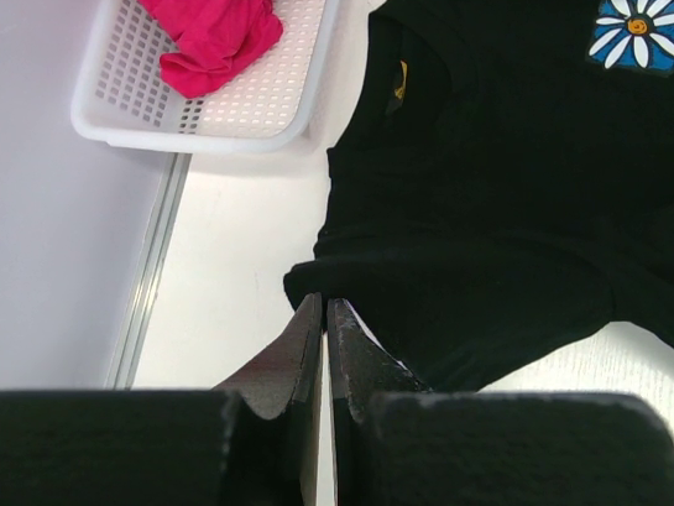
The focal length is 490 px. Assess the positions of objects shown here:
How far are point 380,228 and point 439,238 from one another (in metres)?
0.052

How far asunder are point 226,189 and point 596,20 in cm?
37.8

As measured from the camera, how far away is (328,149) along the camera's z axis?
458 mm

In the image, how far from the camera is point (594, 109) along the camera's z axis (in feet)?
1.283

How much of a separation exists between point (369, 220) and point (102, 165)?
31.1cm

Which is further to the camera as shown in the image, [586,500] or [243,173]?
[243,173]

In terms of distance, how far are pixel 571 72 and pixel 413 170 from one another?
0.506ft

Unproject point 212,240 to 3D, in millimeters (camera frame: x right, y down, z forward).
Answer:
(-132, -13, 509)

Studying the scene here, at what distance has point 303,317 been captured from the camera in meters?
0.120

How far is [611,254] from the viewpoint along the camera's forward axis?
1.141ft

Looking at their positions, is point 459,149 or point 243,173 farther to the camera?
point 243,173

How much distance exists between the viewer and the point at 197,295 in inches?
19.78

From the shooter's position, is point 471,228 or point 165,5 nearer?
point 471,228

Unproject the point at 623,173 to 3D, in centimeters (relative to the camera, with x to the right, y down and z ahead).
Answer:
(22.0, -6.1, 37.1)

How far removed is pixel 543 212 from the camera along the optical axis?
1.241ft

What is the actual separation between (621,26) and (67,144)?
1.714 ft

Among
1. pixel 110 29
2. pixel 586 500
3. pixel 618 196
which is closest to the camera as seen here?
pixel 586 500

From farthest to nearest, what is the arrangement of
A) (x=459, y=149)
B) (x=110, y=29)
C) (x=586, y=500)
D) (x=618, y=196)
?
1. (x=110, y=29)
2. (x=459, y=149)
3. (x=618, y=196)
4. (x=586, y=500)

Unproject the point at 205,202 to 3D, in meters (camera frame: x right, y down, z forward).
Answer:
(-0.142, -0.055, 0.521)

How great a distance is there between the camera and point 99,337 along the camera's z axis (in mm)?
554

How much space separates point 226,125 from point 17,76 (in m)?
0.195

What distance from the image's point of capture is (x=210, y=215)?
1.692 ft

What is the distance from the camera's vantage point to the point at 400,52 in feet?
1.470
